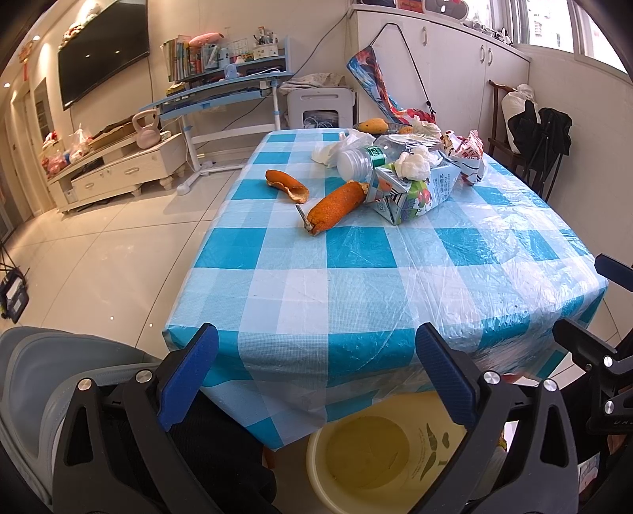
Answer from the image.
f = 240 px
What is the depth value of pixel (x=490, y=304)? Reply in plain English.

Somewhere near 14.0 centimeters.

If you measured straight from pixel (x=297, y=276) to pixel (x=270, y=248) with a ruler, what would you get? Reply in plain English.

roughly 3.9 centimeters

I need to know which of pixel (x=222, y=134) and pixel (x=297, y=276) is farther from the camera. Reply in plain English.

Pixel (x=222, y=134) is further.

